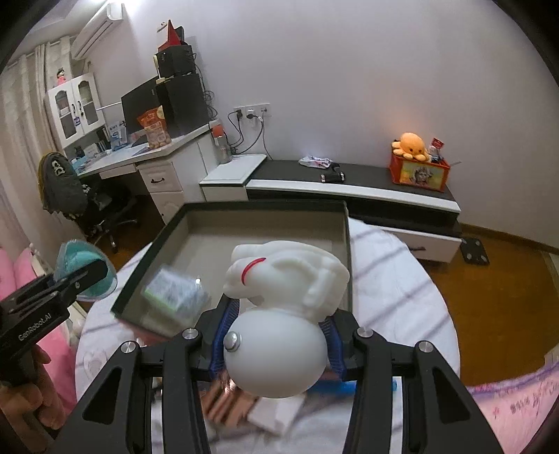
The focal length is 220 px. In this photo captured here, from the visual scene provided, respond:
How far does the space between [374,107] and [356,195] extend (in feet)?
1.84

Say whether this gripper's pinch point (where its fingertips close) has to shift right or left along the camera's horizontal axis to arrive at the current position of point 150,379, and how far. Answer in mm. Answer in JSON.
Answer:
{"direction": "left", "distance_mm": 50}

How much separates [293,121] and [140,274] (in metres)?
1.23

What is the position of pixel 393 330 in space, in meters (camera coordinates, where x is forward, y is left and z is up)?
(0.206, -0.135, -0.104)

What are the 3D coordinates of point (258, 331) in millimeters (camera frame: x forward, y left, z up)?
(78, 7, -36)

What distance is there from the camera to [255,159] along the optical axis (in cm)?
132.9

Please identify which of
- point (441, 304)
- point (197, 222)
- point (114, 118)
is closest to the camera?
point (441, 304)

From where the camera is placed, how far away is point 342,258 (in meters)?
0.29

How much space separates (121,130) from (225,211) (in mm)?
2099

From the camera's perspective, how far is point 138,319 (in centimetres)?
24.6

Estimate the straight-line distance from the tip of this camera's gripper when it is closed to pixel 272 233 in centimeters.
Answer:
23.0

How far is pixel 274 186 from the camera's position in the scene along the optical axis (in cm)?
110.5

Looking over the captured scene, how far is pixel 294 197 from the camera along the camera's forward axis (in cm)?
109.9

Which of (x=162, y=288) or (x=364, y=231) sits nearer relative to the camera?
(x=162, y=288)

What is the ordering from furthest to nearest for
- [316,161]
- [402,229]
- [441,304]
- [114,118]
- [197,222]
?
[114,118], [316,161], [402,229], [197,222], [441,304]

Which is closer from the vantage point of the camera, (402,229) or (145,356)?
(145,356)

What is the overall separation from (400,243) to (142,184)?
2.43 metres

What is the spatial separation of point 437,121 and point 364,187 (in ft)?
2.21

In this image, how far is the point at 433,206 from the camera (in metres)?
0.85

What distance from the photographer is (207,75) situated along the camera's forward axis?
1055 millimetres

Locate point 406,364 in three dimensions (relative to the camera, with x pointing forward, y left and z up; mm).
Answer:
(59, -48, -46)

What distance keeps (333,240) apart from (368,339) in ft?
0.86

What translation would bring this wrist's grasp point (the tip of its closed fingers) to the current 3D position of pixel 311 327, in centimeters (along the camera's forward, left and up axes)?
(-4.6, -1.4, 0.0)

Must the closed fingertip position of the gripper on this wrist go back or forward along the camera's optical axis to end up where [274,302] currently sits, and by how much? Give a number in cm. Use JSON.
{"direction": "back", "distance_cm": 4.1}

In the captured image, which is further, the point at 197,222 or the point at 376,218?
the point at 376,218

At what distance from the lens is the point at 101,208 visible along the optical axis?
135.0 cm

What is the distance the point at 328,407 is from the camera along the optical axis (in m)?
0.16
